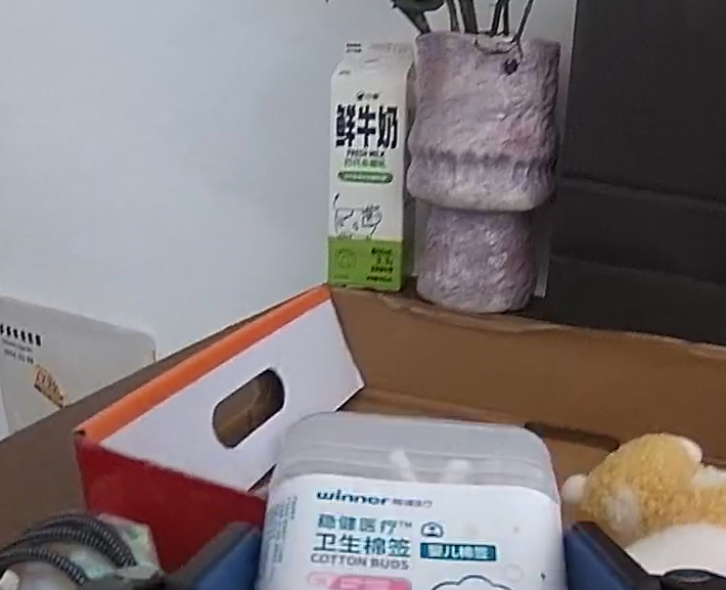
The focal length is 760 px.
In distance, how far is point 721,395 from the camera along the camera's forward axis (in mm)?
390

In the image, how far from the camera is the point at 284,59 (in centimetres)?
83.1

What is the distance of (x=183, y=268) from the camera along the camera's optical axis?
3.230 feet

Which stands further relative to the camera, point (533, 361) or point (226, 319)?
point (226, 319)

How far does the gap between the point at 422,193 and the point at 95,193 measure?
0.59 m

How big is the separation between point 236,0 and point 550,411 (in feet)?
2.09

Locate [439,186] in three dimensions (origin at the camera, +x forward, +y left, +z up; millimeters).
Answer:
(641, -64, 92)

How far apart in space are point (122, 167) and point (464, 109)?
56.9 centimetres

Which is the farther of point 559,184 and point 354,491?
point 559,184

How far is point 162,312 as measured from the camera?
1.03 m

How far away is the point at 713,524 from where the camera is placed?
10.09 inches

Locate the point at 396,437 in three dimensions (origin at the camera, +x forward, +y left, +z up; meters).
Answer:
(0.151, -0.007, -0.029)

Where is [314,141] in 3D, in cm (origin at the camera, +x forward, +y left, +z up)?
(83.7, 5.5, 17.1)

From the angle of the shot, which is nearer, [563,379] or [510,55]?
[563,379]

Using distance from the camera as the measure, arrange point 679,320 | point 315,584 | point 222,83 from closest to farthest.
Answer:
point 315,584, point 679,320, point 222,83

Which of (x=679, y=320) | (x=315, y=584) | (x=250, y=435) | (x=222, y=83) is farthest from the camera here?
(x=222, y=83)

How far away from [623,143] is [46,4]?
0.87 metres

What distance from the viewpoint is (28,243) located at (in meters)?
1.15

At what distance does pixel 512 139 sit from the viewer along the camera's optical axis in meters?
0.61

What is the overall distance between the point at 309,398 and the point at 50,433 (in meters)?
0.17

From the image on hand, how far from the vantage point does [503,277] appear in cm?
66.1

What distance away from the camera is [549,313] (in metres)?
0.62

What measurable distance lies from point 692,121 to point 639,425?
10.16 inches
